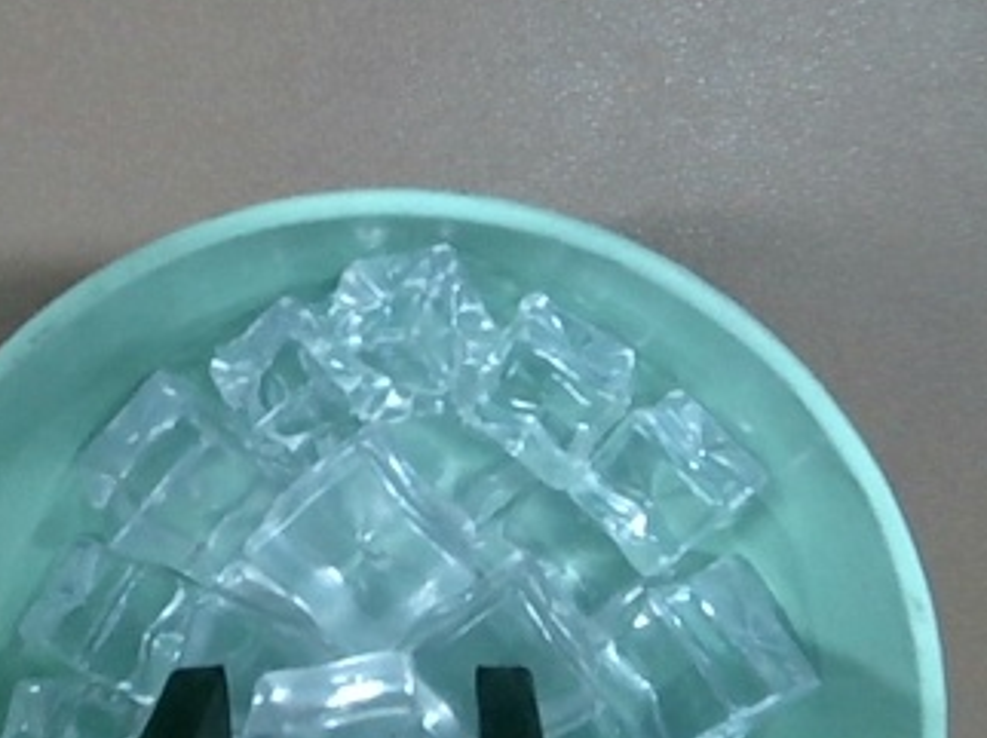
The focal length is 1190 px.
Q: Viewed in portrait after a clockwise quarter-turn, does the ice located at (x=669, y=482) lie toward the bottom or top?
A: bottom
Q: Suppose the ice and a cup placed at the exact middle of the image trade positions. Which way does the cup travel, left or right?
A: right
